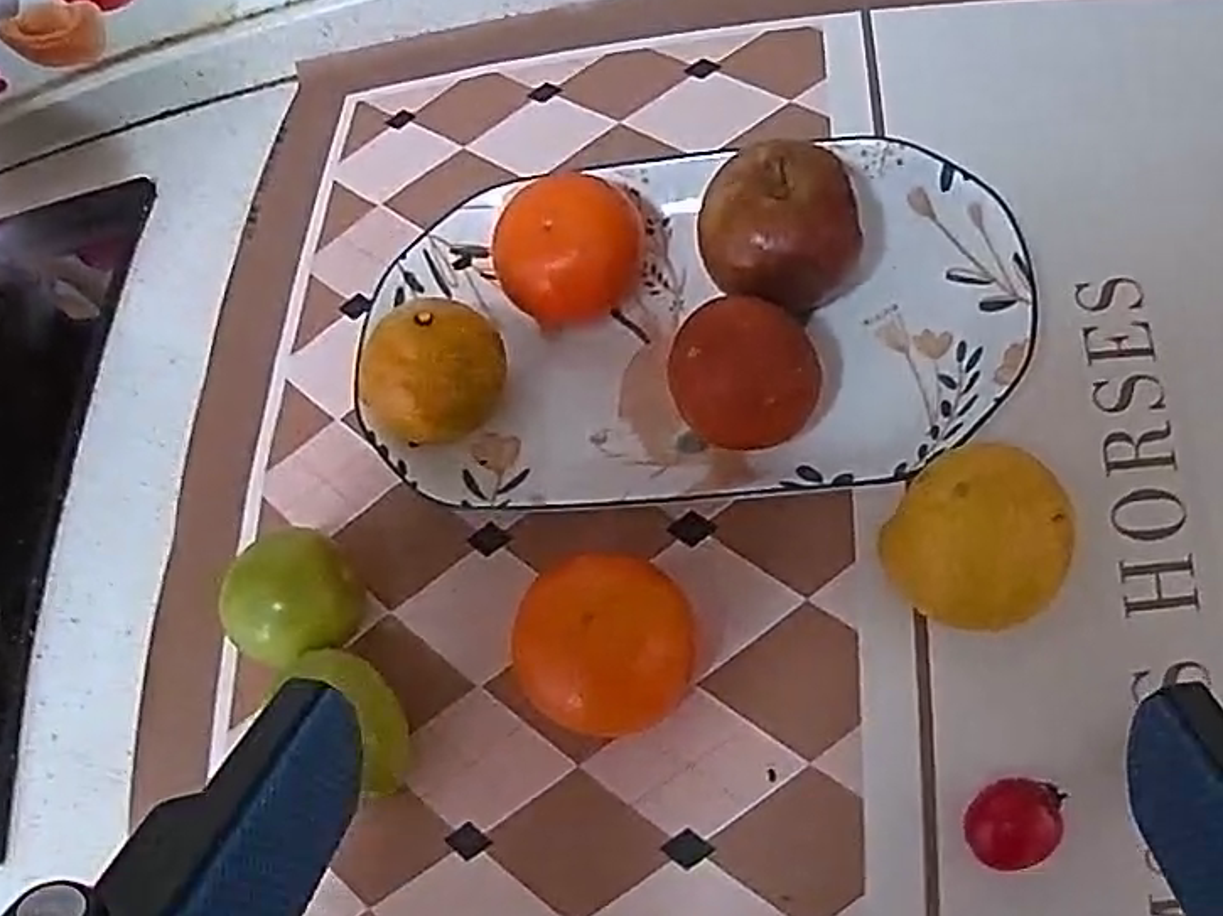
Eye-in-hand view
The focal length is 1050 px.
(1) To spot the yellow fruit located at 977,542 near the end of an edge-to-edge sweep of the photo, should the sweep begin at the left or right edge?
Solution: left
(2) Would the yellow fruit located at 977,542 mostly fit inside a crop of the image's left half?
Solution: no
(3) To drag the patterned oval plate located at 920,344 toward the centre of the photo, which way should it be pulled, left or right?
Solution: left
